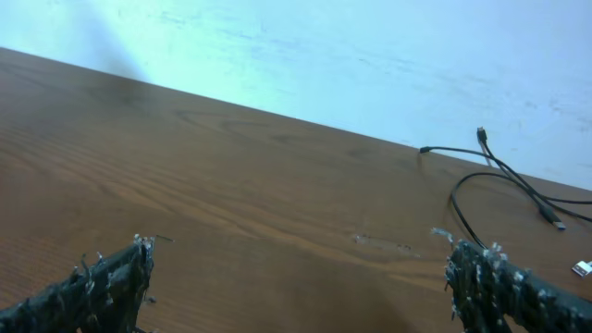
**closer one? the spot at pixel (77, 69) / the spot at pixel (495, 131)**
the spot at pixel (495, 131)

**Could you estimate how far the spot at pixel (260, 63) is from the camera?**
59 centimeters

**depth from camera for the spot at pixel (582, 154)**
54 centimeters

**Is the spot at pixel (48, 258) at a shallower depth than the spot at pixel (78, 212)?**
yes

**What depth would a depth sensor at the camera report for the spot at pixel (413, 137)?**
59 centimeters

